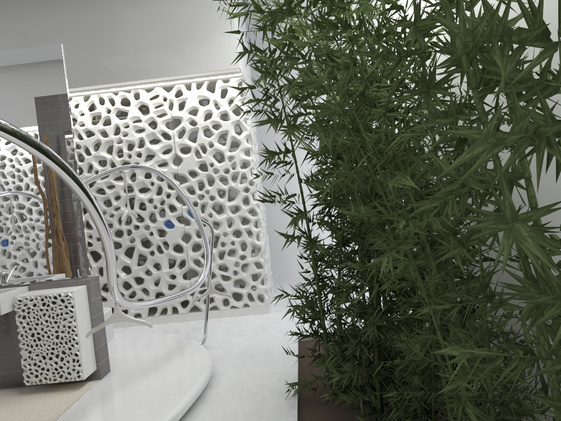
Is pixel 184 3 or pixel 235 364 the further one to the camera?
pixel 184 3

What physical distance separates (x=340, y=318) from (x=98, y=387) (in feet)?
6.68

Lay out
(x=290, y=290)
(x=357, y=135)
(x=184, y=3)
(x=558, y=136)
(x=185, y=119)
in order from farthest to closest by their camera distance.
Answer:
1. (x=290, y=290)
2. (x=185, y=119)
3. (x=184, y=3)
4. (x=357, y=135)
5. (x=558, y=136)

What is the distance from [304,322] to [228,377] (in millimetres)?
946

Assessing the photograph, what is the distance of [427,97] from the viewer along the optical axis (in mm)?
1870

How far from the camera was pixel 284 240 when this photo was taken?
8.62 metres

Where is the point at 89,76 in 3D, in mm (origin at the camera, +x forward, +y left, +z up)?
(5969, 2346, 1646)

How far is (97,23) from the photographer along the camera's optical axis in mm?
5942

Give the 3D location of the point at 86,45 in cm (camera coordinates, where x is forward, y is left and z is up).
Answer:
(596, 238, 203)

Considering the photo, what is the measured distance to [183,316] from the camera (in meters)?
6.44

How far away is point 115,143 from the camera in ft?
21.0

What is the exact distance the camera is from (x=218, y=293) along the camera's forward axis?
5.01m

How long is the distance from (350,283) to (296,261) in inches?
217

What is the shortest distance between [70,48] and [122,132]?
1.16m

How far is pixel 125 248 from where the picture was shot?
21.2 ft

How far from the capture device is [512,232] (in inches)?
37.6

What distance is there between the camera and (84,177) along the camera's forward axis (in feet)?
21.1

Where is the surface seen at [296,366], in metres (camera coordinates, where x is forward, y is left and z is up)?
(4.32, -0.14, -1.38)

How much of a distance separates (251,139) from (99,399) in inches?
149

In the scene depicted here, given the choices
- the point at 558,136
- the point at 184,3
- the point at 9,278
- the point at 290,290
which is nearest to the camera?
the point at 558,136

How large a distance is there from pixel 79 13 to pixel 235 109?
227cm

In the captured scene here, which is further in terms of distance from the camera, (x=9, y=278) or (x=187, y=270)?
(x=187, y=270)

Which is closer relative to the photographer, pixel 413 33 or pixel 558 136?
pixel 558 136
